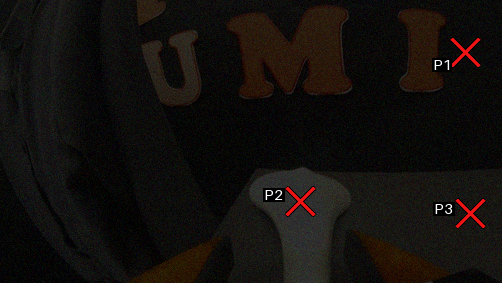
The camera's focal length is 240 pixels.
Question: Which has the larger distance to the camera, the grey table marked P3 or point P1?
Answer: point P1

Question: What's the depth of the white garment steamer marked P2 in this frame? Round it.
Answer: 10 in

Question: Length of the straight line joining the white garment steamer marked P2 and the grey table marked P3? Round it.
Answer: 9 in

